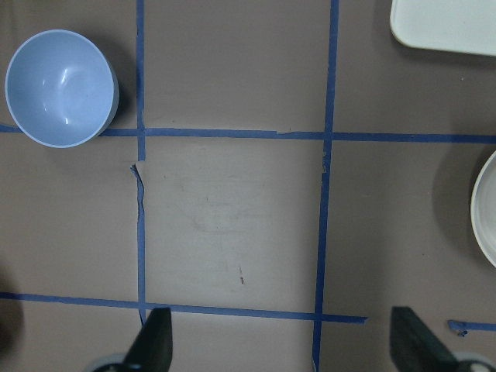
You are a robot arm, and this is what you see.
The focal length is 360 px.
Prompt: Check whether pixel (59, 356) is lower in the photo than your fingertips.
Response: yes

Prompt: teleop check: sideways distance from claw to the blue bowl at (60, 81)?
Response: 25.5 centimetres left

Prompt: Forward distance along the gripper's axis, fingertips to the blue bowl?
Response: 31.3 centimetres

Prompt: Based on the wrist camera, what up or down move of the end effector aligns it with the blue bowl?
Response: 15.7 centimetres up

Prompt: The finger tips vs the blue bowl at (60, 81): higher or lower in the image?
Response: lower

